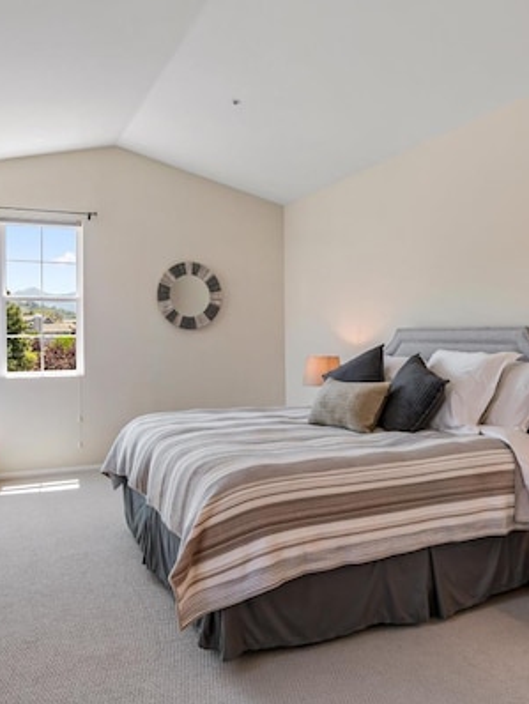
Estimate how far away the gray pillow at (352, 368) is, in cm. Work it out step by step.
Opposite edges: (323, 378), (384, 377)
Real size ≈ 39.7 cm
Apparent size = √((384 − 323)² + (378 − 377)²) = 61 px
Focal length ≈ 600 px
Depth = focal length × real size ÷ apparent size = 600 × 39.7 ÷ 61 = 390.5 cm
